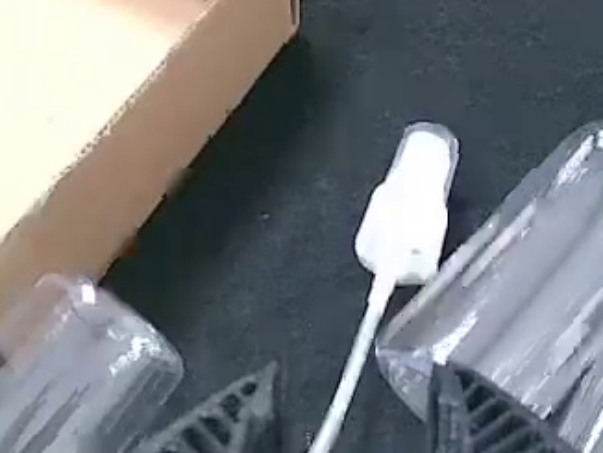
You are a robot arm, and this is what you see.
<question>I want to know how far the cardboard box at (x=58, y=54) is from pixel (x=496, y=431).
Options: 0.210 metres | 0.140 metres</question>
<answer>0.210 metres</answer>
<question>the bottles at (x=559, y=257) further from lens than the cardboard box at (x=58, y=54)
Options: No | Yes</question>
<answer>No</answer>
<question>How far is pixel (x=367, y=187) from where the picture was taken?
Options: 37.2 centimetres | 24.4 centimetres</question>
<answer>24.4 centimetres</answer>
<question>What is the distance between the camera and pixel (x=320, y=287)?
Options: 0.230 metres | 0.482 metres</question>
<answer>0.230 metres</answer>
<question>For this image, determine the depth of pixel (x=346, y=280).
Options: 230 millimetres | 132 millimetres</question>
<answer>230 millimetres</answer>
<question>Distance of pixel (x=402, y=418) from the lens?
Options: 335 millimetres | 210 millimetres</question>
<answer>210 millimetres</answer>
